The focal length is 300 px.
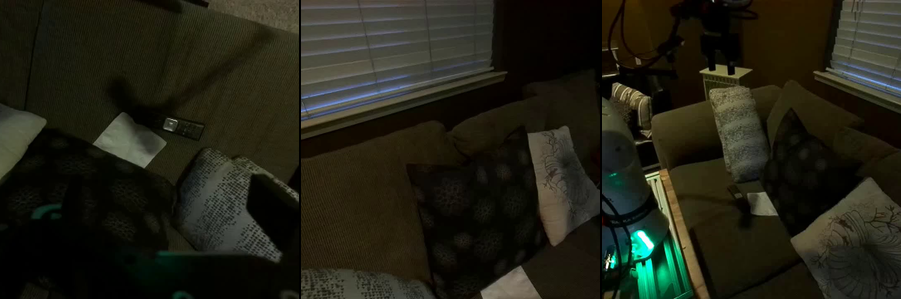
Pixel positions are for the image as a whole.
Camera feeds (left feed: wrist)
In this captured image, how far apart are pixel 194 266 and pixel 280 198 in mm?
64

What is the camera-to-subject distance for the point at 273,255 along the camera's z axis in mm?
689

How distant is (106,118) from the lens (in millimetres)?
852

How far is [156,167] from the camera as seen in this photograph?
3.023 ft

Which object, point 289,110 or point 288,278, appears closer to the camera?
point 288,278

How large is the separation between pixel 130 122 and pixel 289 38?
453 millimetres

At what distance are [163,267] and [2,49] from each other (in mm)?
874

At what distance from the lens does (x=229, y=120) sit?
2.882 feet

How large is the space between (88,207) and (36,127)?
314 millimetres

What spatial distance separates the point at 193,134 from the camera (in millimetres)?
876

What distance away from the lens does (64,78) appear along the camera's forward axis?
2.670ft

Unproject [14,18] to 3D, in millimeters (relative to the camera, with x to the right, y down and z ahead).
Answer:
(-355, -346, 769)

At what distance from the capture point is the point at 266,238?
0.71 m

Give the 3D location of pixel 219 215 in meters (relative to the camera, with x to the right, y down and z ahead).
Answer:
(0.174, 0.167, 0.802)

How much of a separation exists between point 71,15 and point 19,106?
294 millimetres

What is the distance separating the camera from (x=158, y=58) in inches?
31.74

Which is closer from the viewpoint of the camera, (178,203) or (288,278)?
(288,278)

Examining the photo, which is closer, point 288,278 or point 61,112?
point 288,278

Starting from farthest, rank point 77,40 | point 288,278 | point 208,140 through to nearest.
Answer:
point 208,140 > point 77,40 > point 288,278

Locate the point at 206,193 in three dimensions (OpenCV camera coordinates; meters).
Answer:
(0.149, 0.116, 0.842)

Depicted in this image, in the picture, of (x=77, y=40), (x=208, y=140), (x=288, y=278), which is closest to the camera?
(x=288, y=278)

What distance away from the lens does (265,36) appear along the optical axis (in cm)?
80.9

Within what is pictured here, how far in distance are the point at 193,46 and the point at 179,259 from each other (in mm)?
775
